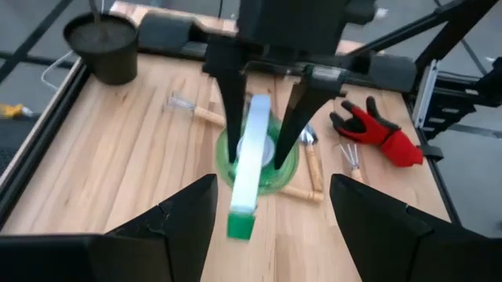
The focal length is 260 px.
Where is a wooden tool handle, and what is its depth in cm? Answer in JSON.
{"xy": [316, 176], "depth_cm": 46.1}
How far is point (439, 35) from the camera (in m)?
0.52
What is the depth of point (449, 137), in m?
1.86
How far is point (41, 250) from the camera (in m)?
0.04
